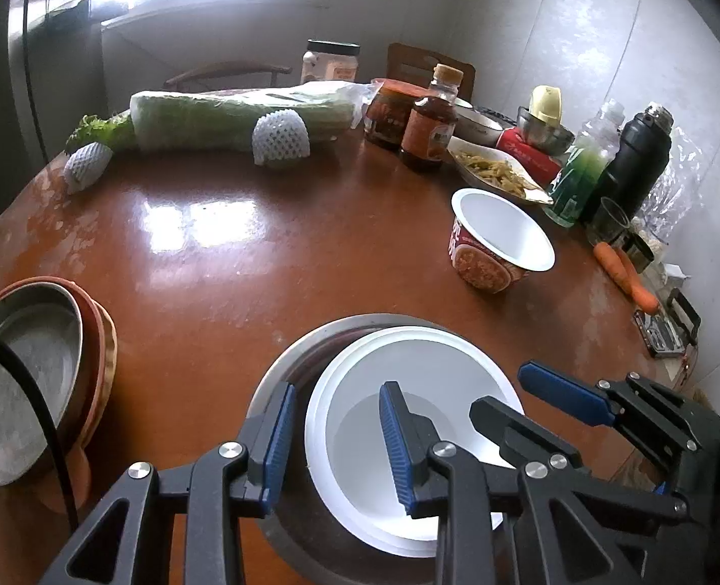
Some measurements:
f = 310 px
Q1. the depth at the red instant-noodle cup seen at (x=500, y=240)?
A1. 0.304 meters

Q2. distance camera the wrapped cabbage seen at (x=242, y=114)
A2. 0.289 meters

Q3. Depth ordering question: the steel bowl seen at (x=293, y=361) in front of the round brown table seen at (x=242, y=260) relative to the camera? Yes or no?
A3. yes

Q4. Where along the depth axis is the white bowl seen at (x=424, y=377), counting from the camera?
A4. 0.157 meters

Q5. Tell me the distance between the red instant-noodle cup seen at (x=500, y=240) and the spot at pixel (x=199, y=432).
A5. 0.318 meters

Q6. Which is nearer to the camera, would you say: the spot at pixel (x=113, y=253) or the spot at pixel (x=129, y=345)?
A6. the spot at pixel (x=129, y=345)

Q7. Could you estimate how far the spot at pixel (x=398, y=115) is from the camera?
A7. 0.383 meters

